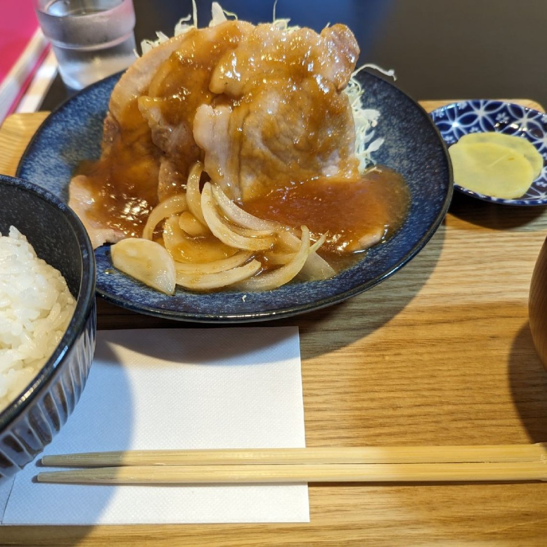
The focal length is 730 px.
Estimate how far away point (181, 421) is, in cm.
32.3
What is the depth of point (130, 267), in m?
0.360
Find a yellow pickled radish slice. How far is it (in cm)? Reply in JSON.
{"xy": [491, 169], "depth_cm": 43.8}
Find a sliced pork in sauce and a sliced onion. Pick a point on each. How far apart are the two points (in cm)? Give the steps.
Sliced pork in sauce: pixel (221, 119), depth ≈ 38.2 cm
Sliced onion: pixel (218, 277), depth ≈ 35.6 cm
Gap across the image ≈ 8.3 cm
Depth gap = 38.2 - 35.6 = 2.6 cm
Distance = √(gap across the image² + depth gap²) = √(8.3² + 2.6²) = 8.7 cm
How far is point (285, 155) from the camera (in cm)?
40.0
